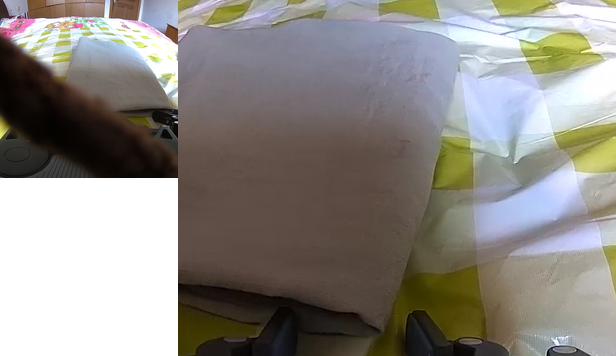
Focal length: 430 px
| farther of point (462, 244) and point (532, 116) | point (532, 116) |
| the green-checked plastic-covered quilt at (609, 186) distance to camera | 207 mm |
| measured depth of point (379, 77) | 259 mm |
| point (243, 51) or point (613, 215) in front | point (613, 215) |
